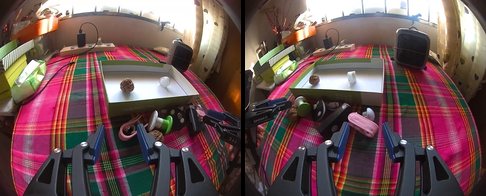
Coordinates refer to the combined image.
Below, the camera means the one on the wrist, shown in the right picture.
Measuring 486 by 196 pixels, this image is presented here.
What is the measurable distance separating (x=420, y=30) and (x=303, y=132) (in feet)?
2.322

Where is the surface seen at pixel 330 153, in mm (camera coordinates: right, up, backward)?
(-29, -44, -65)

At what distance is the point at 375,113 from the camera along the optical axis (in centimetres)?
16.8

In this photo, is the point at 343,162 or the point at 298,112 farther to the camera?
the point at 298,112

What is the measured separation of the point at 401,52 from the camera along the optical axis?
9.81 inches

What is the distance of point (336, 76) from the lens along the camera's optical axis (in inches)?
10.17

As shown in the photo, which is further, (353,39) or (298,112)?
(353,39)

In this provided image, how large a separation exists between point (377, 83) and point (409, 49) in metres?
0.158

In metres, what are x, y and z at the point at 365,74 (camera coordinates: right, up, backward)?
(0.003, 0.076, -0.254)

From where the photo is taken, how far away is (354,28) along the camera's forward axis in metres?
0.464

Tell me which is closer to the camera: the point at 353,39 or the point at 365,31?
the point at 365,31

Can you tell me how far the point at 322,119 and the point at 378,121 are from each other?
0.347ft

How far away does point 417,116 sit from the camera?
6.09 inches

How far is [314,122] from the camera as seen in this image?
161mm

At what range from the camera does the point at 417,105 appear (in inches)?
6.74

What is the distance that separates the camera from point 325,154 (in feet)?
0.194

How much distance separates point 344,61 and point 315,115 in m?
0.193

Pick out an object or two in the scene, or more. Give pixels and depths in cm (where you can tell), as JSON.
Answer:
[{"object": "pink case", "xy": [363, 124], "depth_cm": 13.0}, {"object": "clear plastic cap", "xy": [351, 77]}, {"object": "walnut", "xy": [314, 80], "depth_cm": 22.8}, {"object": "black disc", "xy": [319, 110], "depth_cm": 15.7}, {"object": "curtain", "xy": [459, 45]}, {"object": "small heater", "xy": [412, 49], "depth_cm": 22.3}]
